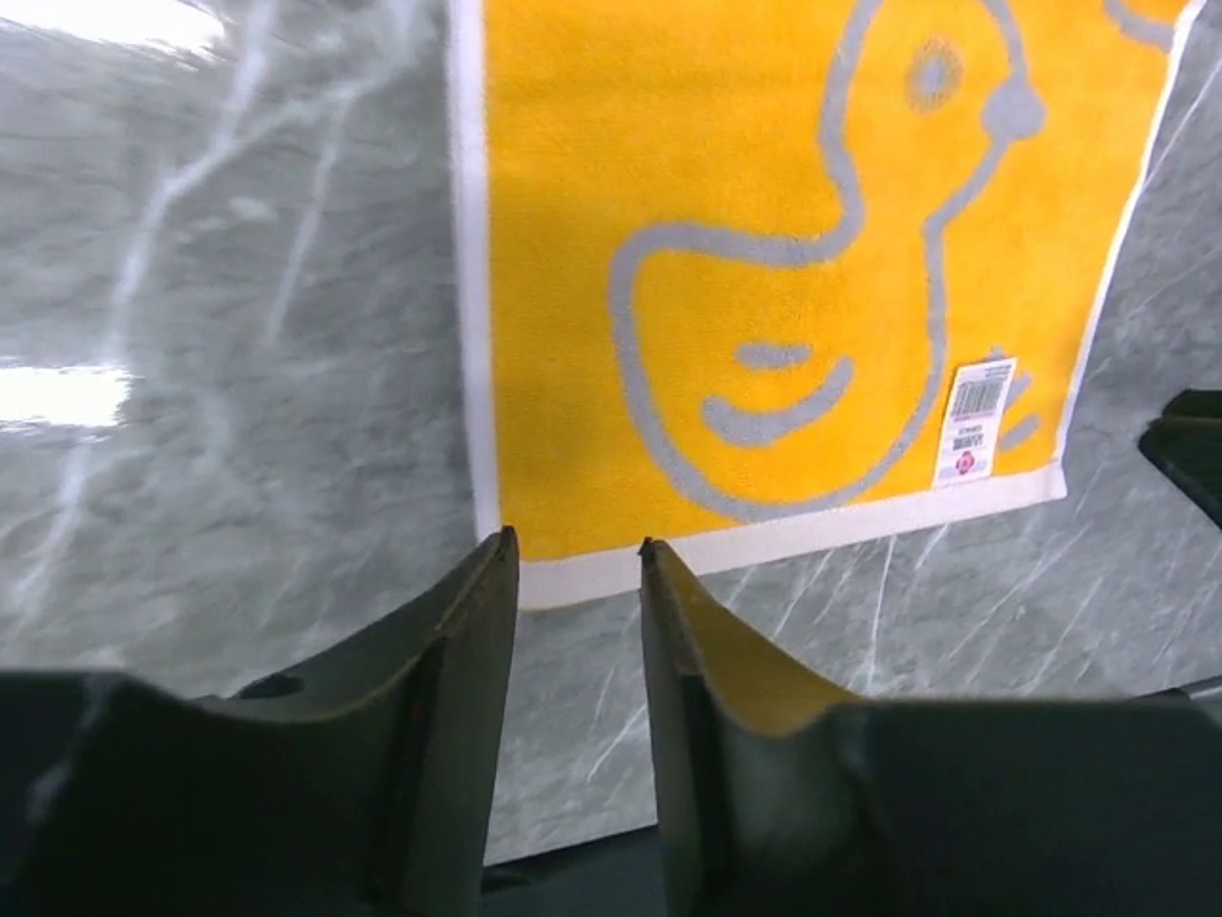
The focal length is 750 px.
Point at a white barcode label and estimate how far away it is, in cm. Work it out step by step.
Pixel: (982, 383)
Edge pixels: (959, 482), (986, 363)
Apparent span = sqrt((986 - 959)**2 + (482 - 363)**2) = 122 px
True span ~ 4.6 cm
Depth = focal length * true span / apparent span = 750 * 4.6 / 122 = 28.3 cm
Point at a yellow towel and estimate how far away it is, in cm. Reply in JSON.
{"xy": [749, 220], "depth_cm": 20.8}
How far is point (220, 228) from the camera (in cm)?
16.5
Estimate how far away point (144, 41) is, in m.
0.148
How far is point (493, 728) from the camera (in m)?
0.131
